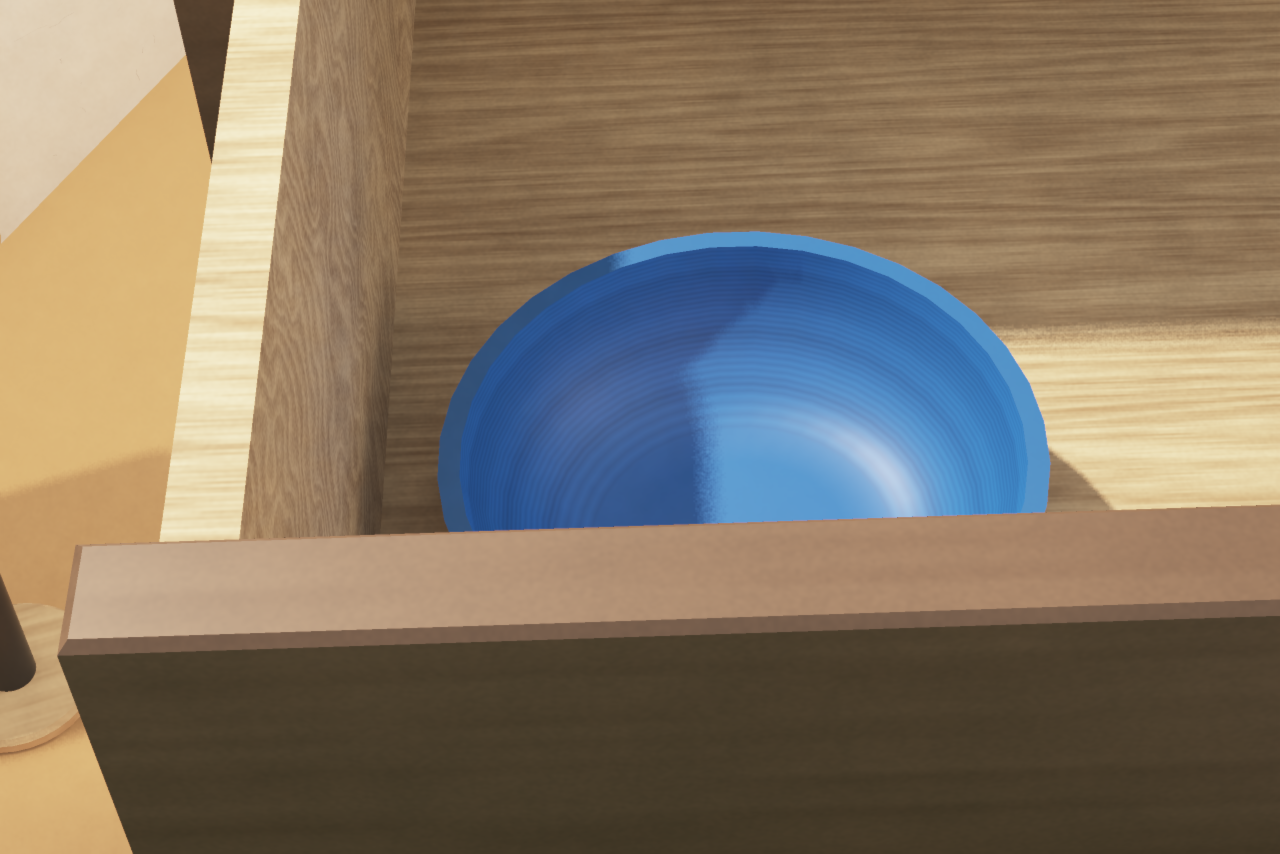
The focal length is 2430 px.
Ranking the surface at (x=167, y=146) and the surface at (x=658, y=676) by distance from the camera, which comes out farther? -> The surface at (x=167, y=146).
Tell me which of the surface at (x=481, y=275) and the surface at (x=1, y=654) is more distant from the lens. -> The surface at (x=1, y=654).
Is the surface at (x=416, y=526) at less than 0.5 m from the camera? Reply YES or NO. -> YES.
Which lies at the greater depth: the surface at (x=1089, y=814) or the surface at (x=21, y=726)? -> The surface at (x=21, y=726).
